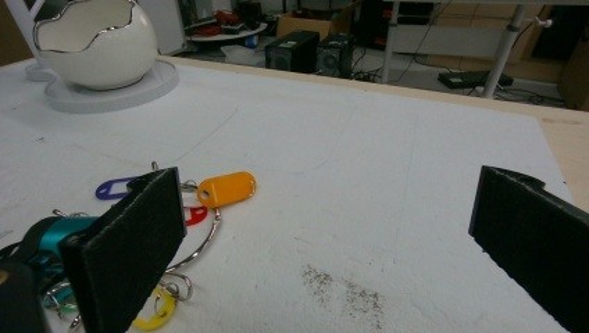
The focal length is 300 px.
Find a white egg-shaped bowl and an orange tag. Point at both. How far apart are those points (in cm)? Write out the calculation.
White egg-shaped bowl: pixel (96, 42), depth: about 33.2 cm
Orange tag: pixel (224, 190), depth: about 22.5 cm
Gap across the image: about 22.9 cm
Depth gap = 33.2 - 22.5 = 10.7 cm
Straight-line distance = sqrt(gap across the image^2 + depth gap^2) = sqrt(22.9^2 + 10.7^2) = 25.3 cm
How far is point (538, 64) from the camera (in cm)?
203.9
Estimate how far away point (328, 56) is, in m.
1.689
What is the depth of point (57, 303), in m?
0.162
